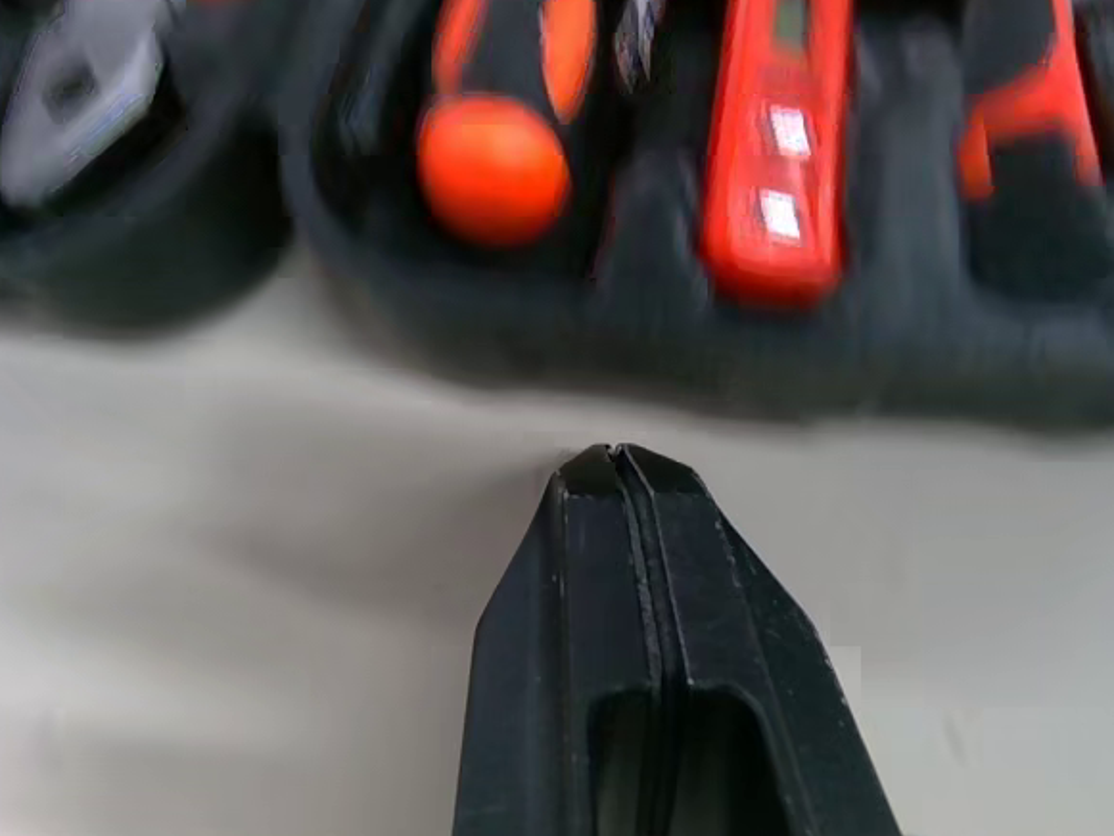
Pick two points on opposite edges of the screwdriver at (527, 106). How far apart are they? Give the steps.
True size ≈ 2.0 cm
Edges: (434, 90), (583, 116)
Size in pixels = √((583 − 434)² + (116 − 90)²) = 151 px
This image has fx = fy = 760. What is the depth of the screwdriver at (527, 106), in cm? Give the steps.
Depth = focal length × true size ÷ size in pixels = 760 × 2.0 ÷ 151 = 10.1 cm
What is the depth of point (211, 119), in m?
0.103
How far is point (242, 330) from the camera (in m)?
0.115
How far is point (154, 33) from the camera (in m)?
0.112
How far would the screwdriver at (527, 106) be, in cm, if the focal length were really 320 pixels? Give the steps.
Depth = focal length × true size ÷ size in pixels = 320 × 2.0 ÷ 151 = 4.2 cm
